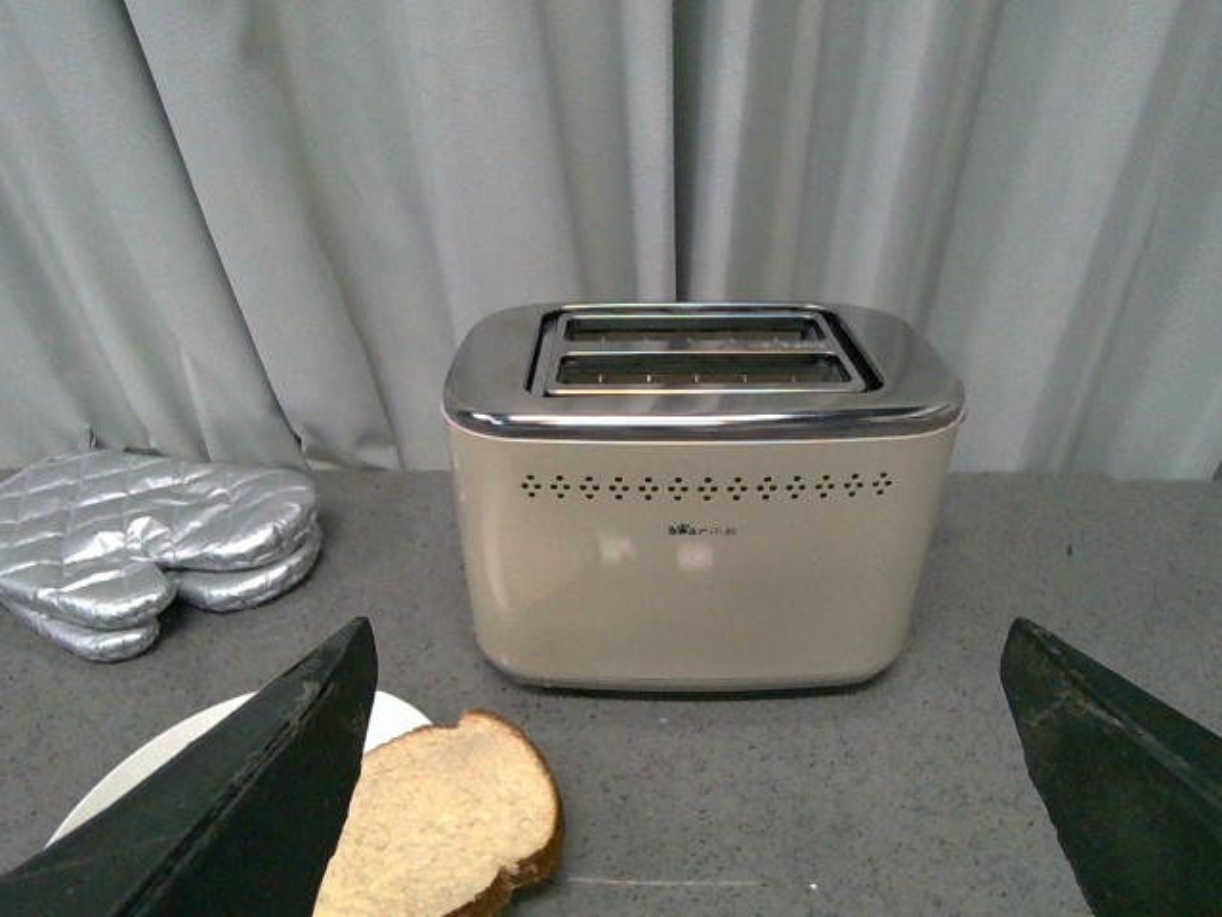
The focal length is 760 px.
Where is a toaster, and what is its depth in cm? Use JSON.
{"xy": [697, 486], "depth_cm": 34.2}
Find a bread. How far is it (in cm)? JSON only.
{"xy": [455, 812], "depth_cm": 33.4}
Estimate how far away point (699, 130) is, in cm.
51.8
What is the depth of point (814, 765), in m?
0.391
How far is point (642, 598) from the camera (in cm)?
37.8
